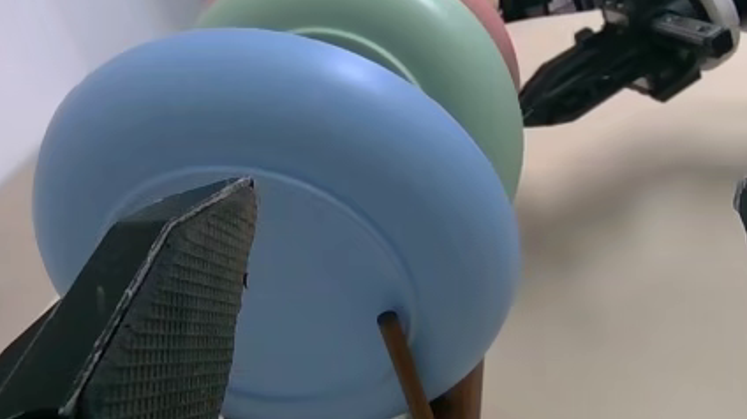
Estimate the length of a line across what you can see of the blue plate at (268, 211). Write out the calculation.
Actual size ≈ 16.4 cm
Edge pixels: (88, 77), (473, 365)
Apparent size = sqrt((473 - 88)^2 + (365 - 77)^2) = 481 px
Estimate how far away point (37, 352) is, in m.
0.06
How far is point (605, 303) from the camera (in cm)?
34.4
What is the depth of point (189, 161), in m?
0.21
